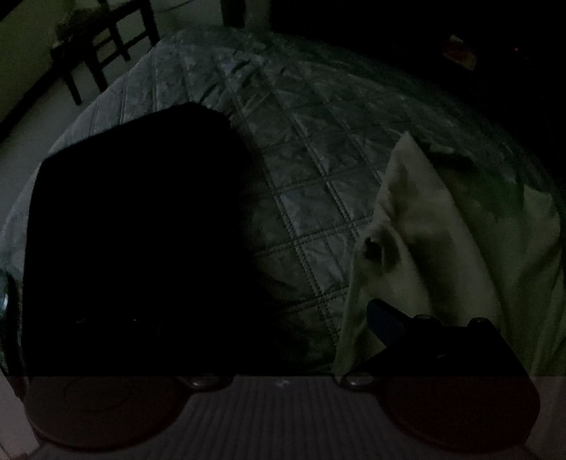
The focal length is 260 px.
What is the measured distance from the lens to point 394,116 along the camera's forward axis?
0.926 ft

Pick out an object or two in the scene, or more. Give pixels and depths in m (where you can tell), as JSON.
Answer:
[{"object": "pale crumpled garment", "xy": [442, 241], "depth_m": 0.208}, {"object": "dark wooden chair", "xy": [103, 46]}, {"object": "black garment", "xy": [134, 230], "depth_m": 0.205}, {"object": "quilted bedspread", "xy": [301, 170], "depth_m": 0.250}]

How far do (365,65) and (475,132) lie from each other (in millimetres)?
191

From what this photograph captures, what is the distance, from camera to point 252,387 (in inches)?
2.39

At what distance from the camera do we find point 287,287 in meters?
0.207

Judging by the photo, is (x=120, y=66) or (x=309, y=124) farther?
(x=120, y=66)

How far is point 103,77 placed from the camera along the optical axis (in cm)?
74.7

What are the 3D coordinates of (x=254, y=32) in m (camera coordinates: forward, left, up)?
(0.371, 0.043, 0.362)

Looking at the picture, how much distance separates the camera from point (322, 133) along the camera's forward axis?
0.269 m

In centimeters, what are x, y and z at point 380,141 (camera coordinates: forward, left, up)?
(26.6, -11.3, 10.4)

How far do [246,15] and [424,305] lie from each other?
1.086 metres

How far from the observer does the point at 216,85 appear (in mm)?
308

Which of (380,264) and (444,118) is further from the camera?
(444,118)

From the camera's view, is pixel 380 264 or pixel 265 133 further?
pixel 265 133

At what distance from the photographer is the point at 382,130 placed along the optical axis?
0.272 metres

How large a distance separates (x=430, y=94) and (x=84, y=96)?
1.504m

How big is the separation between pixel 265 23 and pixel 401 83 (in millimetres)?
755

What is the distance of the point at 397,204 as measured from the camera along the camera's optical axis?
0.227m
